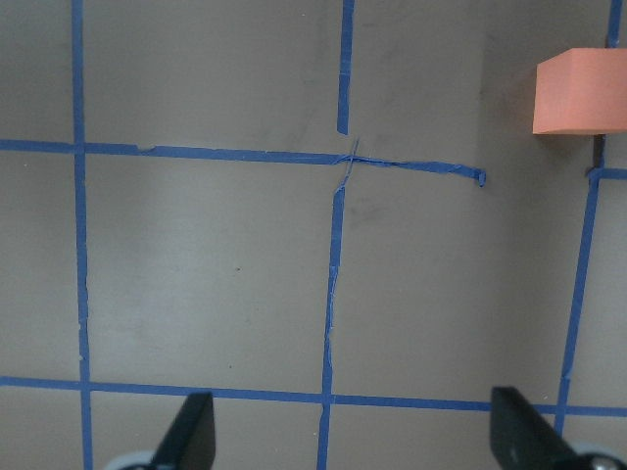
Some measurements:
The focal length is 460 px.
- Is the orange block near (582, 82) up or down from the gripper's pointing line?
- up
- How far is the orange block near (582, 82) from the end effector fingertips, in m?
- 0.327 m
